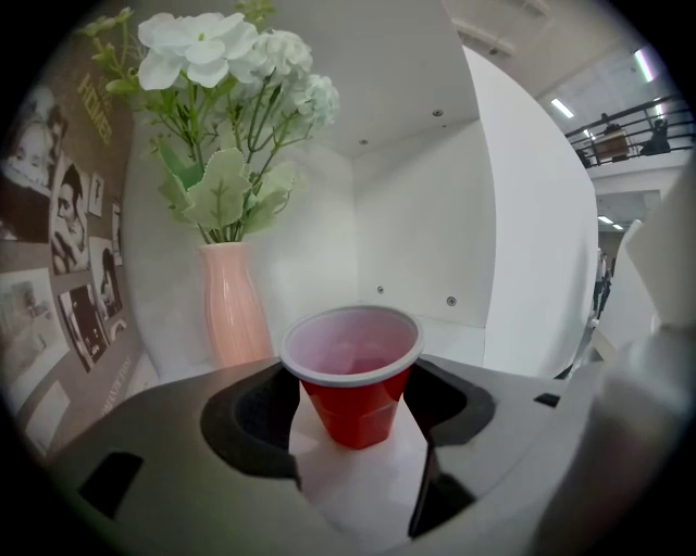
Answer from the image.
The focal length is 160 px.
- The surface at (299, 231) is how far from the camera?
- The camera sees the surface at (299, 231) at a depth of 23.0 cm.
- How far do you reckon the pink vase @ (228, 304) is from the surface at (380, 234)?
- The real-world distance between the pink vase @ (228, 304) and the surface at (380, 234) is approximately 24.9 cm.
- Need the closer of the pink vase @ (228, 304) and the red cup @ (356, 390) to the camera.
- Between the pink vase @ (228, 304) and the red cup @ (356, 390), the one more in the foreground is the red cup.
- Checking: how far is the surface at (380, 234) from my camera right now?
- The surface at (380, 234) is at a depth of 28.5 cm.
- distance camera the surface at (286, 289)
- Along the camera's viewing axis, the surface at (286, 289) is 22.6 cm out.
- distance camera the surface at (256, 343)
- The surface at (256, 343) has a depth from the camera of 13.2 cm.
